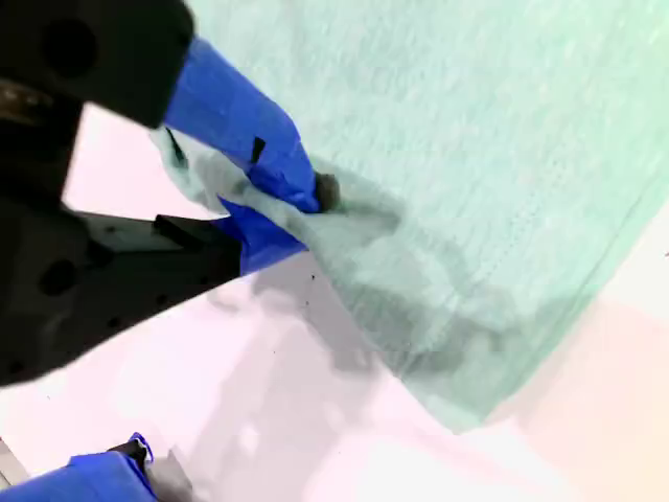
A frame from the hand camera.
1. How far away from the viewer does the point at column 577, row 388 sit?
9.8 centimetres, roughly.
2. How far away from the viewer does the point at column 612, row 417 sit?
9.6 centimetres, roughly.
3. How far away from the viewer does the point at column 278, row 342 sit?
14.4 centimetres, roughly.
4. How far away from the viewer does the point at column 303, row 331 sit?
13.8 centimetres, roughly.
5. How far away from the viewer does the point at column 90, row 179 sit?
20.1 centimetres, roughly.
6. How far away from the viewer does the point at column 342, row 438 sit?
13.5 centimetres, roughly.
